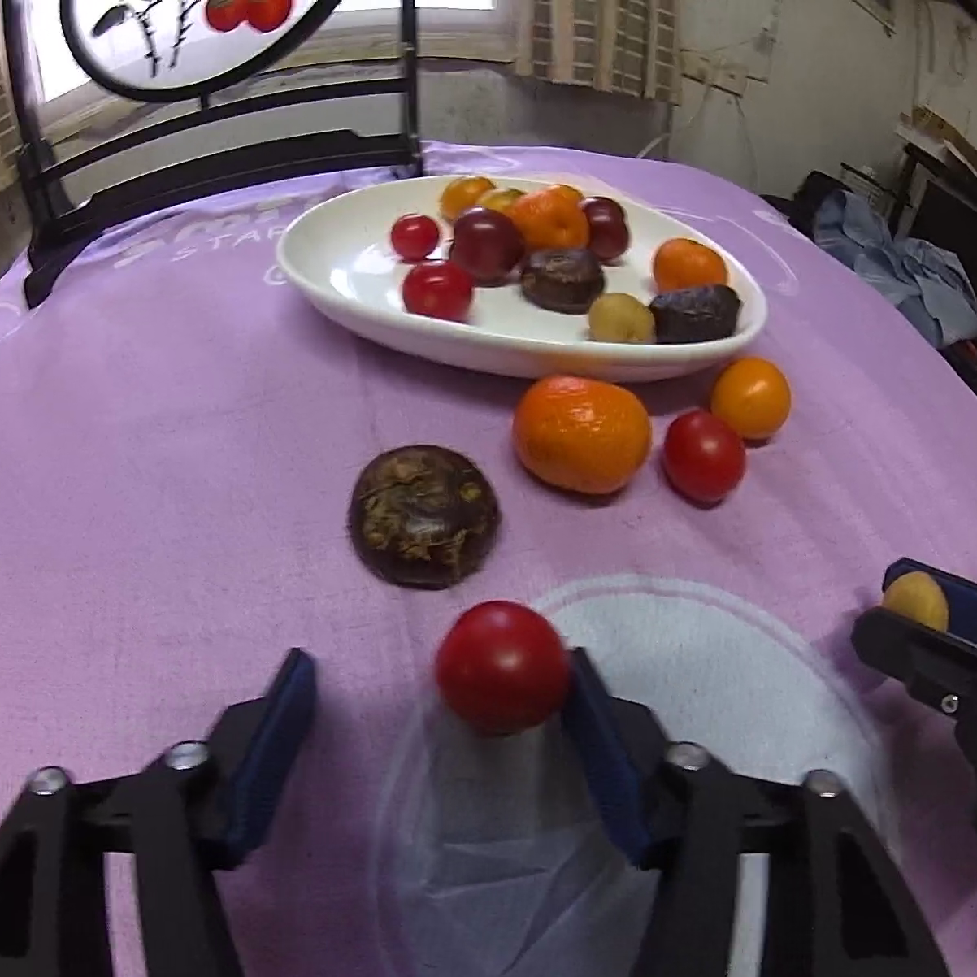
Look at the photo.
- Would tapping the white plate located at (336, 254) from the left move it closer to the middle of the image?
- Yes.
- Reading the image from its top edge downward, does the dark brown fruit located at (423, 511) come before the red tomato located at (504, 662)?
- Yes.
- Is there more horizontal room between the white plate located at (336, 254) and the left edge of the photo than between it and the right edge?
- No.
